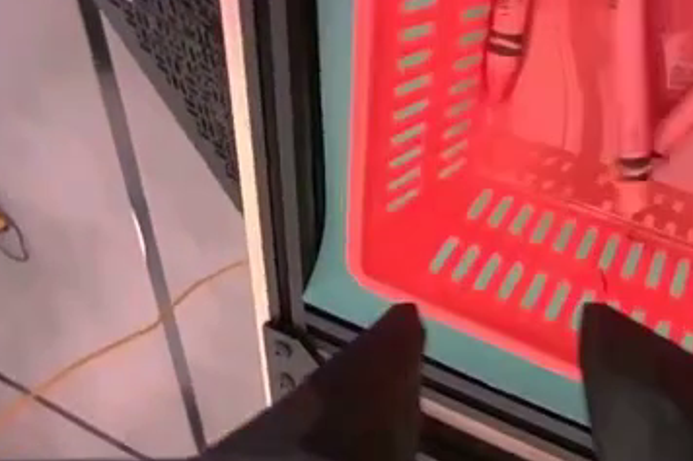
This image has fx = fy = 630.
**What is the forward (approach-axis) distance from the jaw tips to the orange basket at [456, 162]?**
10.3cm

